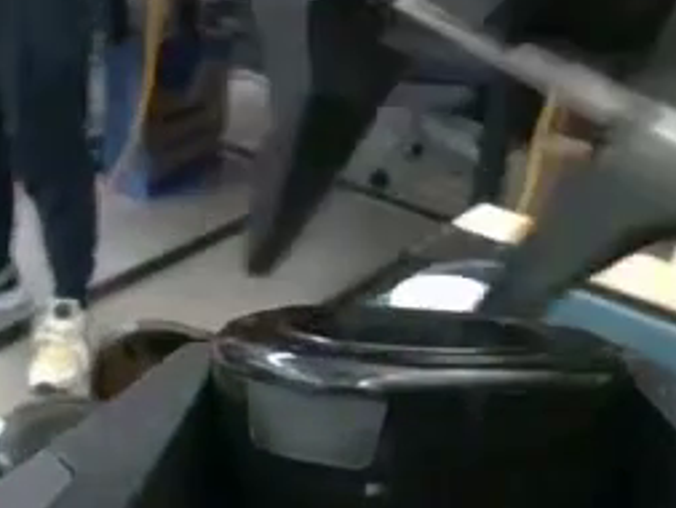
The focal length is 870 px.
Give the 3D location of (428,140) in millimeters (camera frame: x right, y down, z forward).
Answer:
(335, -426, 3250)

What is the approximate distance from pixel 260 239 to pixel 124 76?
2559mm

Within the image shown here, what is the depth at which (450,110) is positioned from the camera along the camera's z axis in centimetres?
316.7

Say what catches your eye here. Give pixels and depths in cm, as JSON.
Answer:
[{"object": "black lid", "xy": [412, 415], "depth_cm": 7.5}]

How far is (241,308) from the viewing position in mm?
2188

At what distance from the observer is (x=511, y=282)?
19.8 centimetres

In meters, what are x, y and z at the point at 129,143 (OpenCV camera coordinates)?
(-0.660, -0.351, 2.700)

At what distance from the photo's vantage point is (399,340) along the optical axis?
92 mm

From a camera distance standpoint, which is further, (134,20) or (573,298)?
(134,20)

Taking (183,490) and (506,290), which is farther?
(506,290)

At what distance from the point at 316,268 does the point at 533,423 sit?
7.654ft

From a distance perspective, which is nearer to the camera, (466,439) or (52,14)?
(466,439)

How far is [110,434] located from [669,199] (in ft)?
0.42

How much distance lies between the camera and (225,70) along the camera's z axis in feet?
9.92

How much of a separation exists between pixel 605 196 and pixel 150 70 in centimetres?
255.8

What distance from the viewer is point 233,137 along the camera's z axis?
328.2cm

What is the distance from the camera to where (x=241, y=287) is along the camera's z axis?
2275 millimetres

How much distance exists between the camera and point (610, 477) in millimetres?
87
